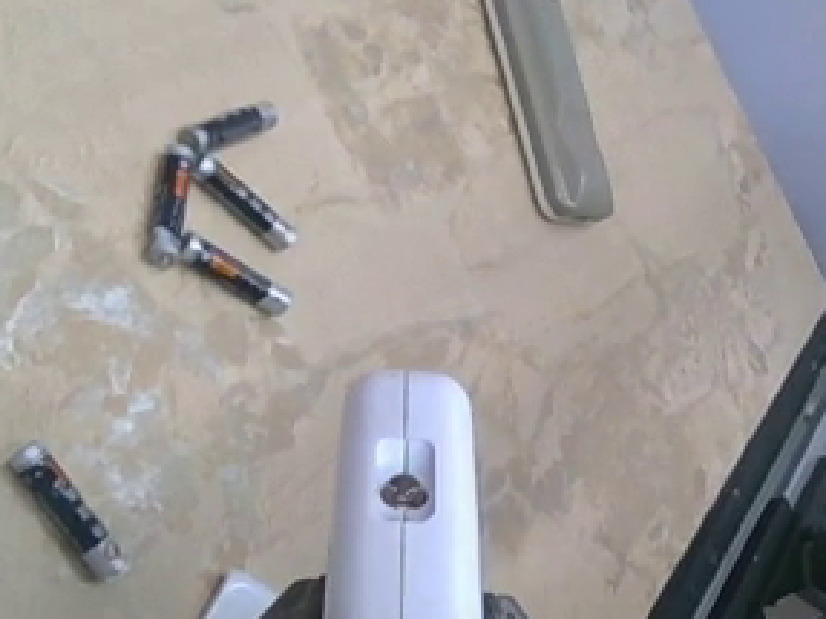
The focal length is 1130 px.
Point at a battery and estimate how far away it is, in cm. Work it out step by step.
Position in the image: (50, 485)
Edges: (20, 449), (117, 574)
Size in pixels = √((117 - 20)² + (574 - 449)²) = 158 px
Real size ≈ 4.4 cm
Distance = focal length · real size / size in pixels = 1130 · 4.4 / 158 = 31.5 cm
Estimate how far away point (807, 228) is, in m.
0.824
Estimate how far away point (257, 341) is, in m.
0.384
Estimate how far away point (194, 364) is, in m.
0.361
